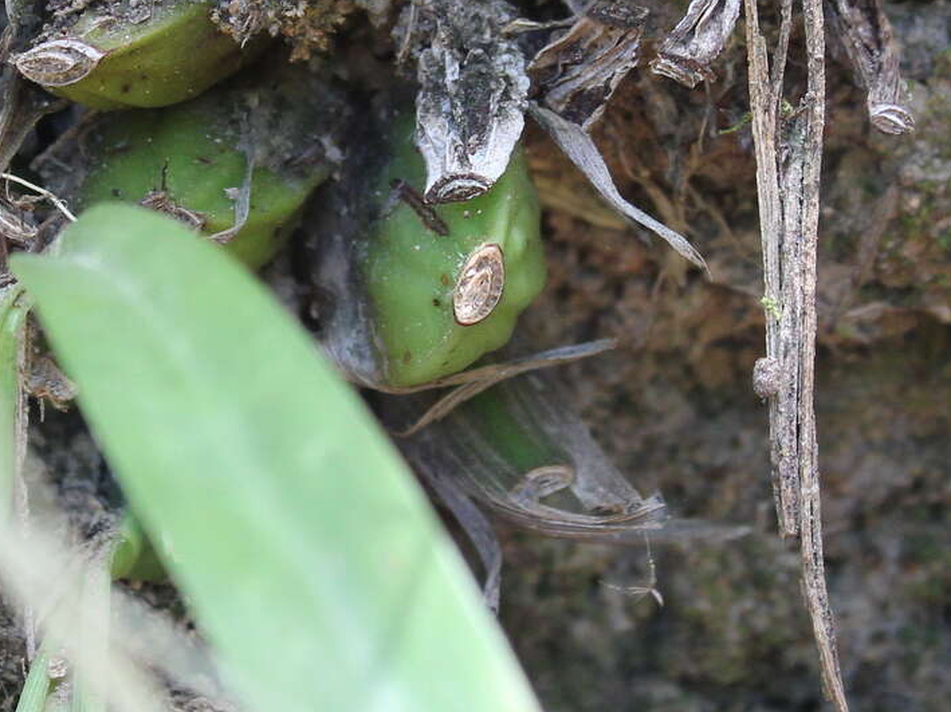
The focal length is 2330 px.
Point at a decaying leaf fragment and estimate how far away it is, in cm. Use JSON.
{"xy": [529, 471], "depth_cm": 35.0}
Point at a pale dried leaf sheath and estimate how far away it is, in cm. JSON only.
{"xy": [802, 122], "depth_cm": 32.6}
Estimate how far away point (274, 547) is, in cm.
23.1
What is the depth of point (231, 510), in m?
0.23
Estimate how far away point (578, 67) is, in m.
0.33
